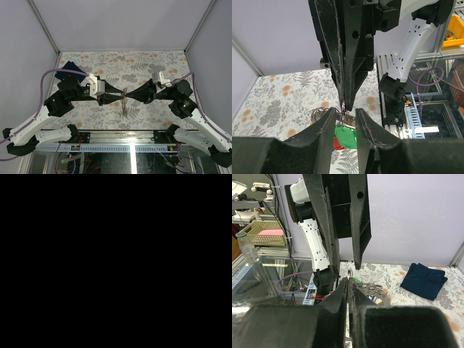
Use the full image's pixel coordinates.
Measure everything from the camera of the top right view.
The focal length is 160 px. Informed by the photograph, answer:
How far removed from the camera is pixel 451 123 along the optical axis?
0.617m

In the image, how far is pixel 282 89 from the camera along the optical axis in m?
0.821

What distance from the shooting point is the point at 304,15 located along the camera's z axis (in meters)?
0.704

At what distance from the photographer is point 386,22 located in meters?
0.284

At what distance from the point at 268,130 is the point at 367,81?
1.615 ft

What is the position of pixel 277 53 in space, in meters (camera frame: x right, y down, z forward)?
(-0.390, -0.186, 0.864)

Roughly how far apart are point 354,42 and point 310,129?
0.360 ft

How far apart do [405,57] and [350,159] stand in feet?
1.259

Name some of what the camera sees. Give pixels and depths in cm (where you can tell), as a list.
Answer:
- yellow bin (455, 32): 82.2 cm
- red tag (336, 143)
- green tag (346, 136): 16.2 cm

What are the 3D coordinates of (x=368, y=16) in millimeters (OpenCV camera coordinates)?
(26, -89, 197)

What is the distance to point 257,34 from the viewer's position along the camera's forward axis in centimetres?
78.1

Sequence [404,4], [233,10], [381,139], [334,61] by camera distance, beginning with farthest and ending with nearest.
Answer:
[233,10] → [404,4] → [334,61] → [381,139]

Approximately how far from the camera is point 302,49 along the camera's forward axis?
2.753 ft

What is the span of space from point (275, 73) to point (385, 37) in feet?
2.278

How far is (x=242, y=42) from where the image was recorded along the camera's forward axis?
32.30 inches

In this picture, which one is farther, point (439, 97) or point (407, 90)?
point (439, 97)

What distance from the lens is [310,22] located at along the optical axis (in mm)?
725

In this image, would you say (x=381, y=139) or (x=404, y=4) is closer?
(x=381, y=139)
